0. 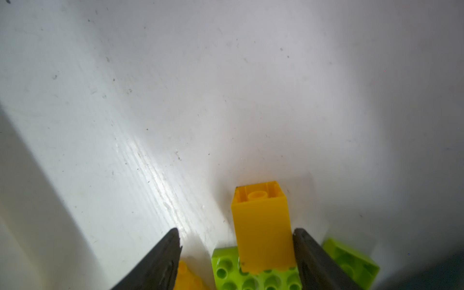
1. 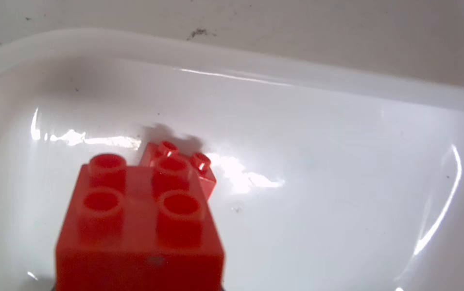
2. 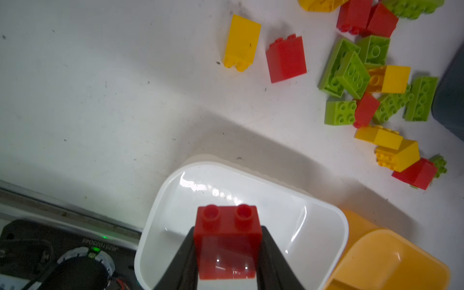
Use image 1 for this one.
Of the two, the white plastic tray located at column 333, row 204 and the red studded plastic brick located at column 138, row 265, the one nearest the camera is the red studded plastic brick.
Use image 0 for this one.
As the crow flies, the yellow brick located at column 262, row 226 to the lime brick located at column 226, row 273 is 55 mm.
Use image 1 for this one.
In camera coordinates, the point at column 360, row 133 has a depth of 183 mm.
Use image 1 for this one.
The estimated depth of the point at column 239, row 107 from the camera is 157 mm.
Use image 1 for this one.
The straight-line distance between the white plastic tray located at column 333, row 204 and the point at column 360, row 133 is 38 mm.
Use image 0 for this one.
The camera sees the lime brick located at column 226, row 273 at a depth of 120 mm.
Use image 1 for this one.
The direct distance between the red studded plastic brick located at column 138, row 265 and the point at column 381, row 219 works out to 175 mm.
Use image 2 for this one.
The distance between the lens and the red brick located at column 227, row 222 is 78 mm.
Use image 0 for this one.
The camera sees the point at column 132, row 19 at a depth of 123 mm.
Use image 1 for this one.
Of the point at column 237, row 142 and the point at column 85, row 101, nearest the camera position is the point at column 85, row 101.
